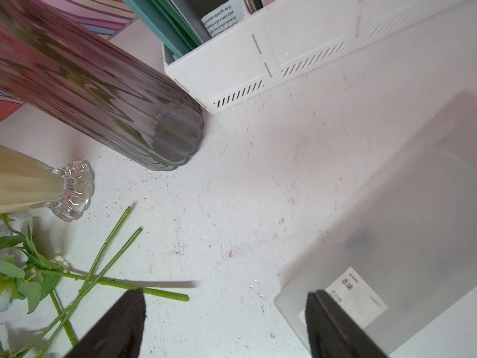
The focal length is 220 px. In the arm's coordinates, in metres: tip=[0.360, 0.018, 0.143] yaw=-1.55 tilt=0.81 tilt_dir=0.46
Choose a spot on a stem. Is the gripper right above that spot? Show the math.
Stem: at (105, 281)
Going straight down, the gripper lands at: (287, 266)
Gap right in the image ≈ -0.249 m
Gap up in the image ≈ -0.031 m
Image right, in the arm's axes = (cos(yaw), sin(yaw)) = (cos(-1.55), sin(-1.55)) = (0.021, -1.000)
Image up, in the arm's axes = (-sin(yaw), cos(yaw)) = (1.000, 0.021)
Move = gap right × image right + gap up × image up = -0.249 × (0.021, -1.000) + (-0.031) × (1.000, 0.021) = (-0.036, 0.248) m
Goal = tip + move = (0.360, 0.018) + (-0.036, 0.248) = (0.324, 0.266) m
Distance to move = √((-0.036)² + 0.248²) = 0.251 m
Lined up (within 0.02 m)? 0.251 ≥ 0.02, so no
